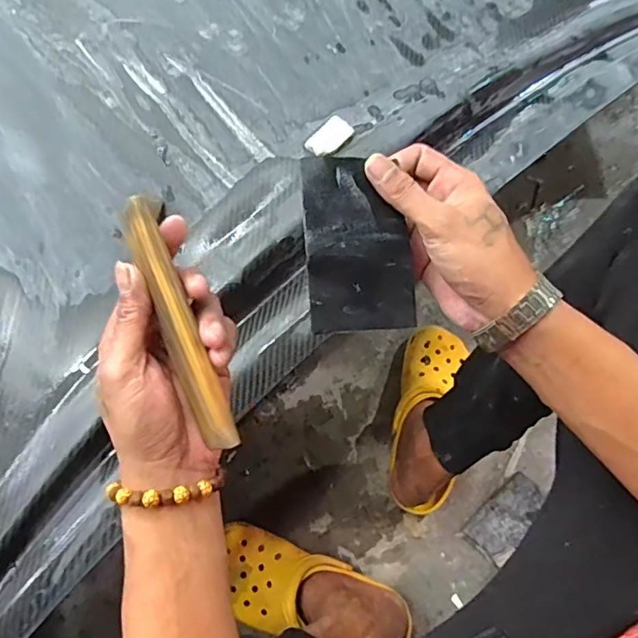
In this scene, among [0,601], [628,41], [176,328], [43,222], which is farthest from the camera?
[628,41]

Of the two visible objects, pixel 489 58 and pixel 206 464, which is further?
pixel 489 58

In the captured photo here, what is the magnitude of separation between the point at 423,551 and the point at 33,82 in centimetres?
71.0

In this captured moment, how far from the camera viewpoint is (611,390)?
31.9 centimetres

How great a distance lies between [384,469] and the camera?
750mm

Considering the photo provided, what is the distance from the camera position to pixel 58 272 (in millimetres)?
480

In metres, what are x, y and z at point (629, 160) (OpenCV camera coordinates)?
(0.537, -0.274, 0.938)

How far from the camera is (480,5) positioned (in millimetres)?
618

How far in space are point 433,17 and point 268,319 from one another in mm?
393

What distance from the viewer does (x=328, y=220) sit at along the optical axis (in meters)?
0.344

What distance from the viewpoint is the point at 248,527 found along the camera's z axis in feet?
2.247

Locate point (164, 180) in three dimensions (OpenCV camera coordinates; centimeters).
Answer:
(-14.9, -13.3, 50.9)

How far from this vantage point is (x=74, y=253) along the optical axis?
1.582 ft

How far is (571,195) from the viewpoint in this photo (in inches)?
35.88

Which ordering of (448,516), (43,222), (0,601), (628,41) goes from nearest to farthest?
(0,601) → (43,222) → (628,41) → (448,516)

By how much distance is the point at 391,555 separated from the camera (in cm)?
71.9

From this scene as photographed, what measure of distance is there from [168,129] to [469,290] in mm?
348

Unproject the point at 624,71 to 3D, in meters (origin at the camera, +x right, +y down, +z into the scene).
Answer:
(0.348, -0.281, 0.617)

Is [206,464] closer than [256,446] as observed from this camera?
Yes

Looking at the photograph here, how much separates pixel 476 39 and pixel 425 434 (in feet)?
1.505

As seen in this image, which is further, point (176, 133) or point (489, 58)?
point (489, 58)

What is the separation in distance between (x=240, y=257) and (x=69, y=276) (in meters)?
0.155

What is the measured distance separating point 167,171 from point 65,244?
0.117 metres
